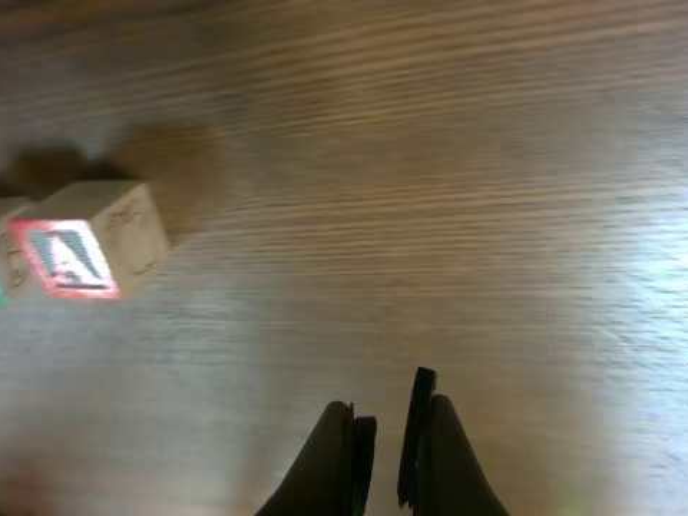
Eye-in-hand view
Between the spot at (576, 85) and the spot at (166, 88), the greater distance from the camera belongs to the spot at (166, 88).
Seen from the camera, the spot at (136, 26) lies at a depth of 134 millimetres.
The Euclidean distance from the spot at (576, 85) to the spot at (166, 88) measures 116 millimetres.
